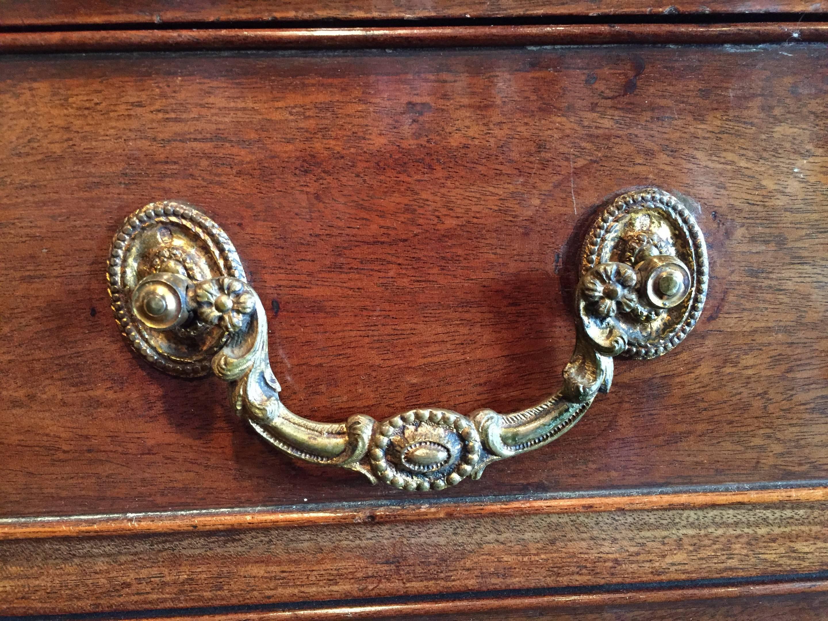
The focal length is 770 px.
The z-distance from the camera to the beaded border on backplate near (120, 266) is 17.3 cm.
The width across the beaded border on backplate near (120, 266) works out to 3.1 cm.
